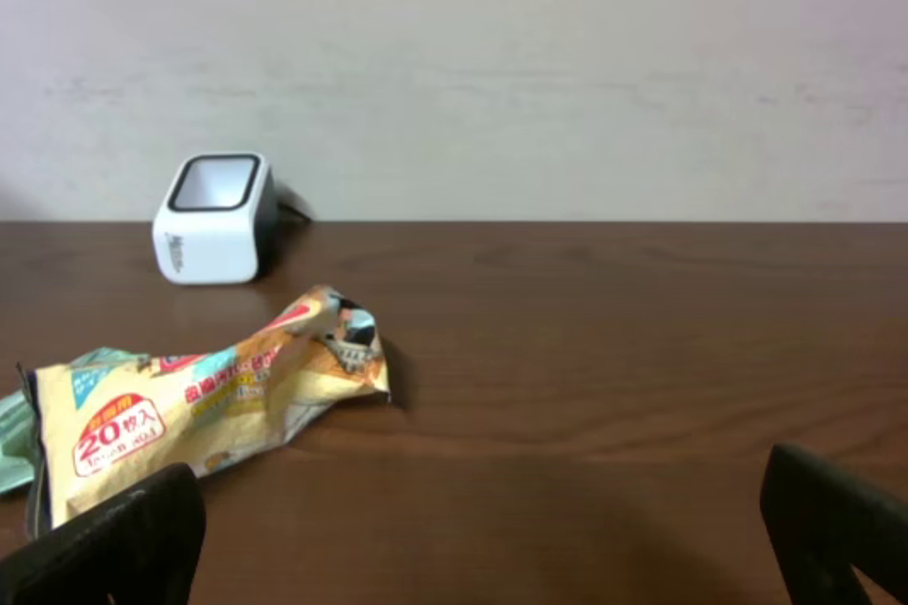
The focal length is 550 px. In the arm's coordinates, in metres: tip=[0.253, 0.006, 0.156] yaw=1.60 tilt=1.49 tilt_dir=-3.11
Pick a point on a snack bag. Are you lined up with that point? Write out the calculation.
Snack bag: at (138, 414)
Spot straight below the gripper: below the image
Error right in the image ≈ -0.155 m
Error up in the image ≈ 0.130 m
Image right, in the arm's axes = (cos(yaw), sin(yaw)) = (cos(1.60), sin(1.60)) = (-0.029, 1.000)
Image up, in the arm's axes = (-sin(yaw), cos(yaw)) = (-1.000, -0.029)
Move = error right · image right + error up · image up = -0.155 · (-0.029, 1.000) + 0.130 · (-1.000, -0.029) = (-0.126, -0.159) m
New position = tip + move = (0.253, 0.006) + (-0.126, -0.159) = (0.127, -0.153) m
Distance to move = √((-0.126)² + (-0.159)²) = 0.203 m
Lined up (within 0.02 m)? 0.203 ≥ 0.02, so no
